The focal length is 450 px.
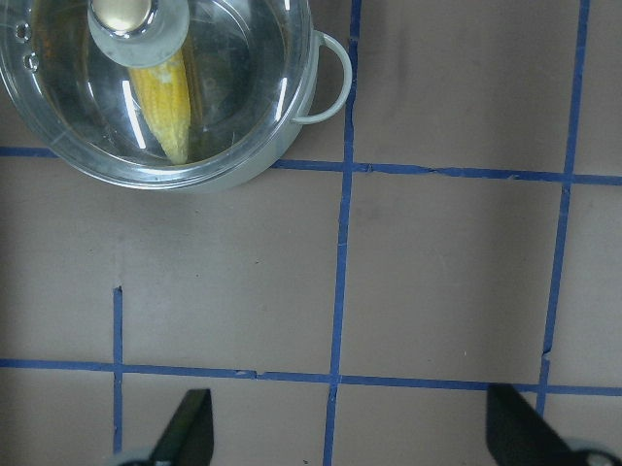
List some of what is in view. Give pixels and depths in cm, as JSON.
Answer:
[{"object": "corn", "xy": [166, 102], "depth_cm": 39.5}]

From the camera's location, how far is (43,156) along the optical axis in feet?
1.59

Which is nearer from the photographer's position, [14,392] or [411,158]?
[411,158]

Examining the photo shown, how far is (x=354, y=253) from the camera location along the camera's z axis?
497 millimetres

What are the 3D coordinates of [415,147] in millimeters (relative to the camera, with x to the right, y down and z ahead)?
(109, -92, 483)

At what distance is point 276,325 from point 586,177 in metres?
0.37

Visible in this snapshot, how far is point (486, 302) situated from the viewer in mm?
502

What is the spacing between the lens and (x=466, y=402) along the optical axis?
51.5cm

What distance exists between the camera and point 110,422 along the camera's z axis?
521 mm

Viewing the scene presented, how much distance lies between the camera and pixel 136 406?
518 millimetres

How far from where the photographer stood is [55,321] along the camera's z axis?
1.663 feet

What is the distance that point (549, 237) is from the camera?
1.619ft

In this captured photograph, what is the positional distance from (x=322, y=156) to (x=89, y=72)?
0.23 meters

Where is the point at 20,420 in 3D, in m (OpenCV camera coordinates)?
(-0.339, 0.219, 0.521)

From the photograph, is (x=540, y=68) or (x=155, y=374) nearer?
(x=540, y=68)

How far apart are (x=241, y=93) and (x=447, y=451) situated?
0.46 meters

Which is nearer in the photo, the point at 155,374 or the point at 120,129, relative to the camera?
the point at 120,129

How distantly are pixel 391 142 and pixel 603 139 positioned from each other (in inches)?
8.92
